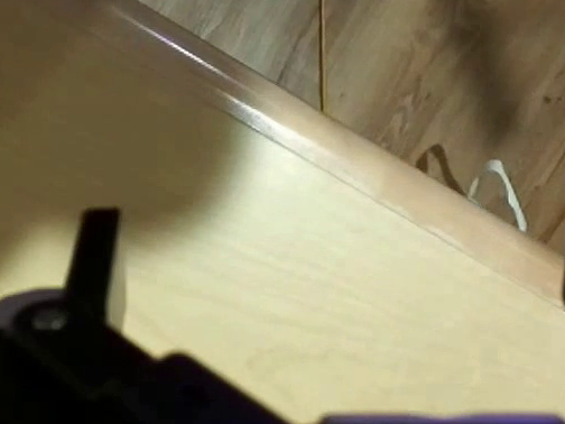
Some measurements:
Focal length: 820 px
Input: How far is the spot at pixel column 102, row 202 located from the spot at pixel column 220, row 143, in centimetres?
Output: Just about 6.8 cm.
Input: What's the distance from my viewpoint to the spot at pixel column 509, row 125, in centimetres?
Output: Close to 130.4 cm.
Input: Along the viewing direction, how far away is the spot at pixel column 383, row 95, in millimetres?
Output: Depth: 1252 mm.
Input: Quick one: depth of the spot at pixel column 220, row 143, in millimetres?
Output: The depth is 423 mm.
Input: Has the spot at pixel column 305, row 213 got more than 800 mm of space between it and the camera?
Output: No.
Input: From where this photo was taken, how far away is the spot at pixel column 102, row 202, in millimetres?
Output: 418 mm from the camera.
